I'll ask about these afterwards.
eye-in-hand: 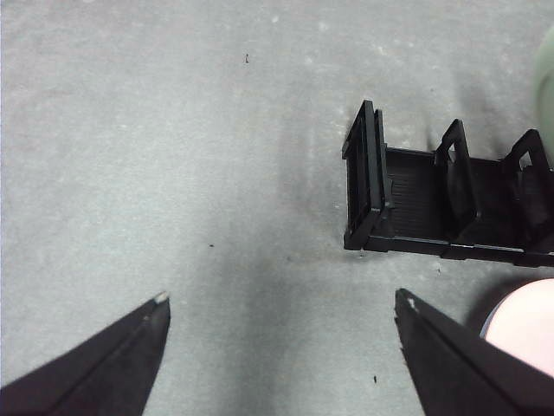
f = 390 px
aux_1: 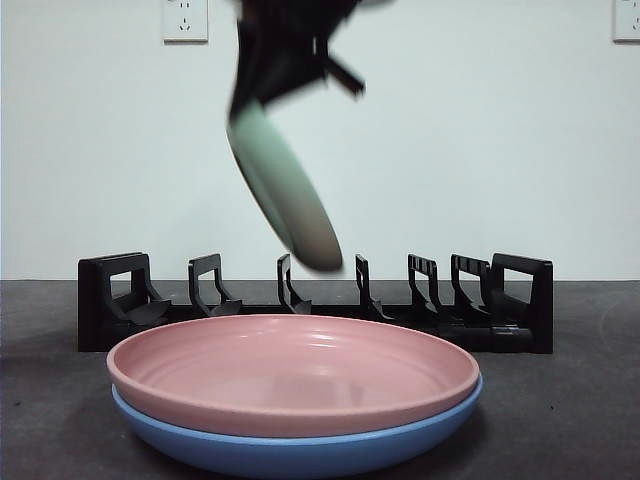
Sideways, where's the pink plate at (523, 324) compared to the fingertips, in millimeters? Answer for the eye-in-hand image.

216mm right

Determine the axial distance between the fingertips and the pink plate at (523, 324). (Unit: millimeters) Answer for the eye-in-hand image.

~193mm

